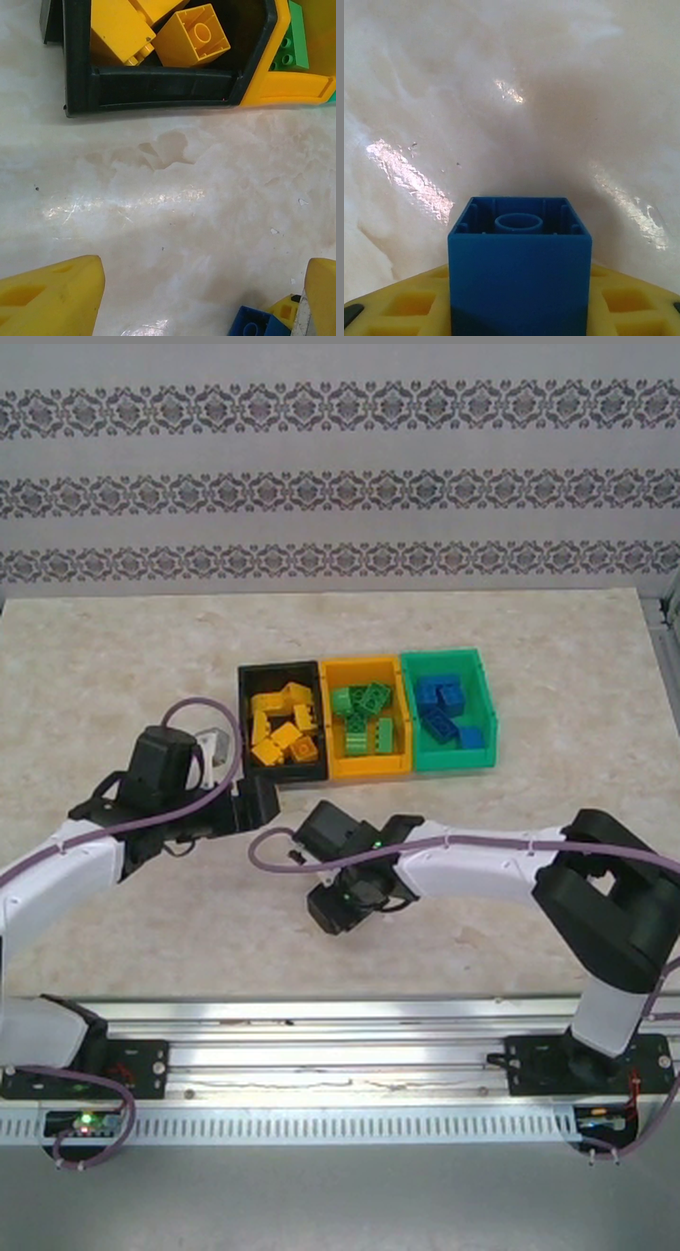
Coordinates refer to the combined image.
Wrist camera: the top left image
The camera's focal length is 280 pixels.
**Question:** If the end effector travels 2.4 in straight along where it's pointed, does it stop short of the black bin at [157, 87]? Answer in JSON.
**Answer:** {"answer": true}

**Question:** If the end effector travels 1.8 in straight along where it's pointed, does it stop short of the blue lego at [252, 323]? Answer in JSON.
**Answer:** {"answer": true}

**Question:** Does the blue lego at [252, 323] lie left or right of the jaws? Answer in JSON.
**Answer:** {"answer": "right"}

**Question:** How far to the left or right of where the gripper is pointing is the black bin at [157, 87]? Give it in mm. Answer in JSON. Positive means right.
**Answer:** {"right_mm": -28}

